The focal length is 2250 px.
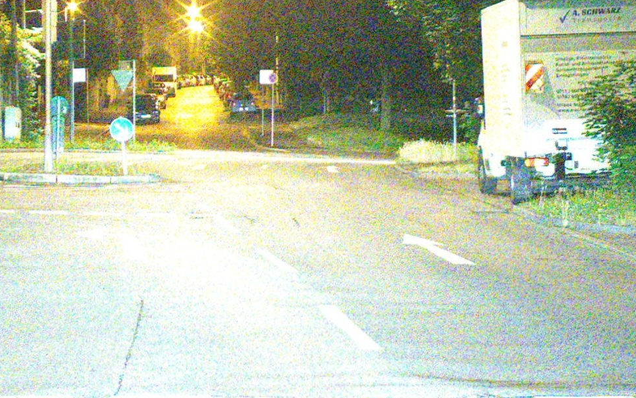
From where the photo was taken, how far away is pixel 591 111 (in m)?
31.7

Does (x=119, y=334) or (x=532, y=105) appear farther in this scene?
(x=532, y=105)

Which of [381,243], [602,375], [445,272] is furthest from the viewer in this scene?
[381,243]

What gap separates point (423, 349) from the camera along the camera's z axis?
14.1m

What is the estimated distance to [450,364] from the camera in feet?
43.5

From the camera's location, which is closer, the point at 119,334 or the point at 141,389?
the point at 141,389

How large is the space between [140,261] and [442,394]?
941 cm

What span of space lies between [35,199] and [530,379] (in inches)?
792

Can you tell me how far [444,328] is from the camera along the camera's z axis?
1549cm

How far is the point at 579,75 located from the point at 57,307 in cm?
1642

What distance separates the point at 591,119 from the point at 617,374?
18.9m

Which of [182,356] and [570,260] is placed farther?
[570,260]

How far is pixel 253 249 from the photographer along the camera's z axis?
74.1 ft

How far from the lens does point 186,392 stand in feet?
38.8

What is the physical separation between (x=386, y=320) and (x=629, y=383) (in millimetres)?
3818

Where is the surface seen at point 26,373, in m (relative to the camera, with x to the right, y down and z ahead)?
(-1.65, 0.98, 12.68)

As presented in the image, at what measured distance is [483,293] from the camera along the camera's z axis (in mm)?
18310

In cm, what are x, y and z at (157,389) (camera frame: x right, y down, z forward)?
(-86, 101, 1200)

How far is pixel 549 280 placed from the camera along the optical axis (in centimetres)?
1975

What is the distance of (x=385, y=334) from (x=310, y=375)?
7.47 ft

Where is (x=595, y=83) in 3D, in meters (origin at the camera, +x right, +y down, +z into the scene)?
(3.88, -1.62, 31.65)

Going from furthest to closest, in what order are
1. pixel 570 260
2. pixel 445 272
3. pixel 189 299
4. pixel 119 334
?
pixel 570 260 → pixel 445 272 → pixel 189 299 → pixel 119 334

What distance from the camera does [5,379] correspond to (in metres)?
12.3
